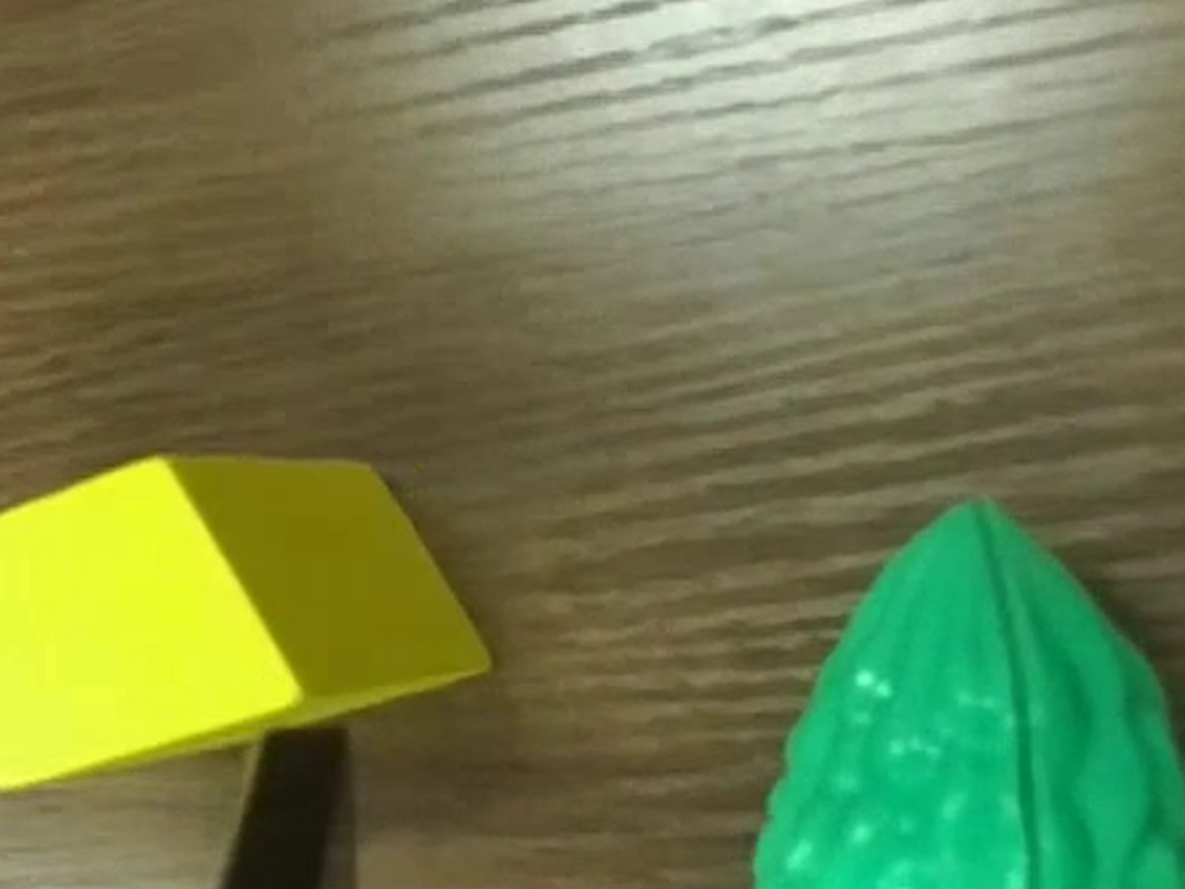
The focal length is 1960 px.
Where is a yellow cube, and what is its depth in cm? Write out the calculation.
Position in the image: (204, 602)
Opposite edges: (136, 463), (219, 747)
Span in pixels = sqrt((219 - 136)**2 + (747 - 463)**2) = 296 px
Actual span ~ 2.9 cm
Depth = focal length * actual span / span in pixels = 1960 * 2.9 / 296 = 19.2 cm
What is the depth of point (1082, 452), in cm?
19.6
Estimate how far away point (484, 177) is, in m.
0.22
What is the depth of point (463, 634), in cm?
21.9
